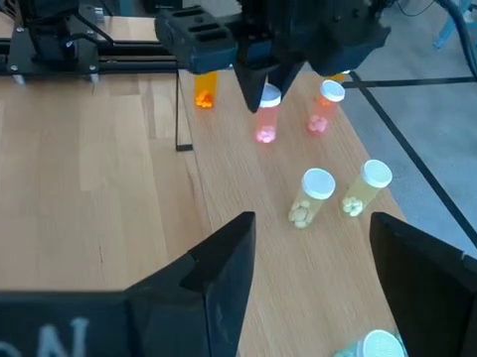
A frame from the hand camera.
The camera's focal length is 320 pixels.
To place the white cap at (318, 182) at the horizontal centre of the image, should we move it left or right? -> Left
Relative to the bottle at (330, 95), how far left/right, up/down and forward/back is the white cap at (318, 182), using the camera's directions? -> 2.3 centimeters to the left, 9.1 centimeters down, 8.3 centimeters back
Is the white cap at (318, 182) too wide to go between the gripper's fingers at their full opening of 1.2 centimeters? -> Yep
